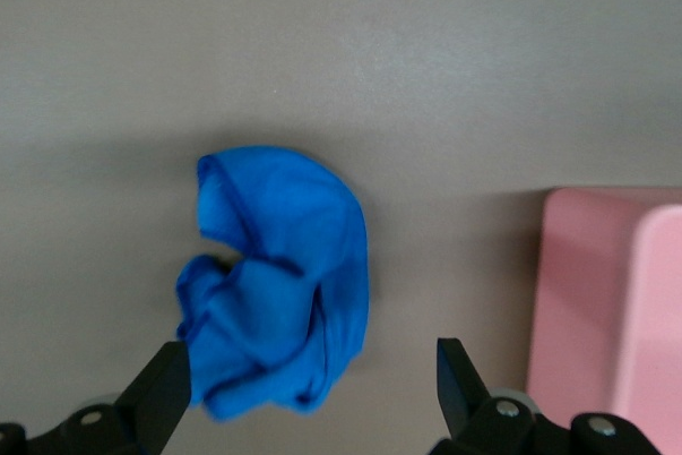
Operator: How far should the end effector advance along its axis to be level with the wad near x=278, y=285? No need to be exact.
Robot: Something like 8 centimeters.
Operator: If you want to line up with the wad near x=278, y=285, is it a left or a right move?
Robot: Left, that's it.
